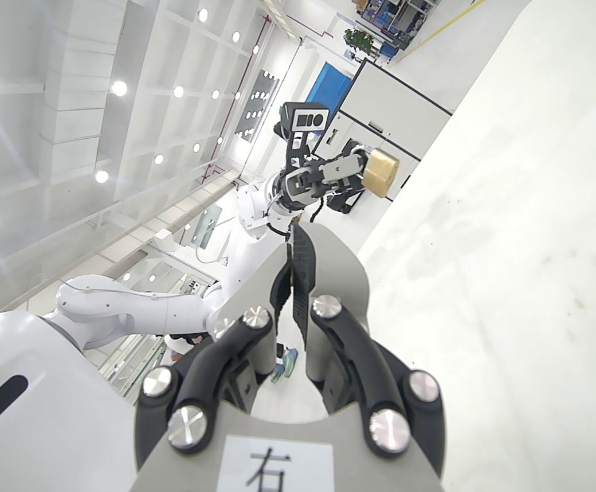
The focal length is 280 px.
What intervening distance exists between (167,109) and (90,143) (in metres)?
1.639

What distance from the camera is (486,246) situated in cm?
30.7

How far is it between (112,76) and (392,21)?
16.082 ft

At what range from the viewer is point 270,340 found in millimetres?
86

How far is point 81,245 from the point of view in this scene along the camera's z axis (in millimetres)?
4765

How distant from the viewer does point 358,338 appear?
7.8cm

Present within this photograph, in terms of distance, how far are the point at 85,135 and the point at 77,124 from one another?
0.226 m

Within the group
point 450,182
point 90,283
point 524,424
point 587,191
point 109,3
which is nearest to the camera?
point 524,424

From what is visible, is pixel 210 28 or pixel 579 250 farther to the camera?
pixel 210 28

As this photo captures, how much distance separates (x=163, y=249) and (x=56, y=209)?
2190mm

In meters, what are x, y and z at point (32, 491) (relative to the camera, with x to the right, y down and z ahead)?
(-0.302, 0.282, 0.261)

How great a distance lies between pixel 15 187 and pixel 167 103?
2.840 m

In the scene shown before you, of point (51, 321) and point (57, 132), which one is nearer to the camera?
point (51, 321)

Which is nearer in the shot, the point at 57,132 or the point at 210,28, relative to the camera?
the point at 57,132

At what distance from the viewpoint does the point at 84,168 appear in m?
4.040

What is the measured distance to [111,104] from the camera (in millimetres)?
3953

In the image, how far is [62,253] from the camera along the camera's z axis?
4.478 m

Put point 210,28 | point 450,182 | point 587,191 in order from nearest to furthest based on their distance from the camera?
point 587,191 → point 450,182 → point 210,28

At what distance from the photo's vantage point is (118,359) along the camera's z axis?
480.3cm

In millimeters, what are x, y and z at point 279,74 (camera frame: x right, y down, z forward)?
(-366, -4005, 6243)

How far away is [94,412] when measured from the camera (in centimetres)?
36.1

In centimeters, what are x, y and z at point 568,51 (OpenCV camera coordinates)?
(32.4, -23.1, 30.8)

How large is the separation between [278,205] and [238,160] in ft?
22.588
